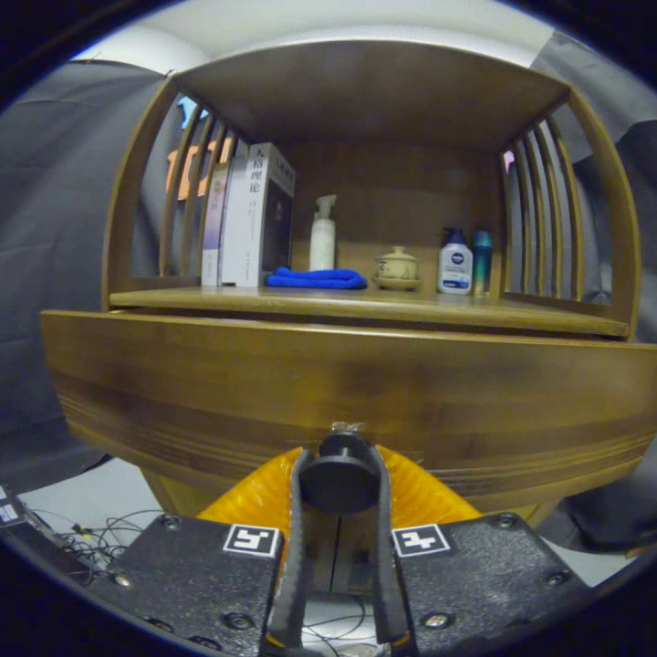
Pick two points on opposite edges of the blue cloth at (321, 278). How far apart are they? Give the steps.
True size ≈ 14.2 cm
Edges: (269, 277), (366, 280)
Size in pixels = √((366 - 269)² + (280 - 277)²) = 97 px
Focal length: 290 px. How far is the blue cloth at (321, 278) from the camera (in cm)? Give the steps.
Distance from the camera = focal length · true size / size in pixels = 290 · 14.2 / 97 = 42.5 cm
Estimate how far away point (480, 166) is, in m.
0.470
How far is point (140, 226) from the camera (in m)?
0.849
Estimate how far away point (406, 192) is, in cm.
50.9
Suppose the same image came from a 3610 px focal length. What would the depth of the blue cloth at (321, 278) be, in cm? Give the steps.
Distance from the camera = focal length · true size / size in pixels = 3610 · 14.2 / 97 = 528.5 cm
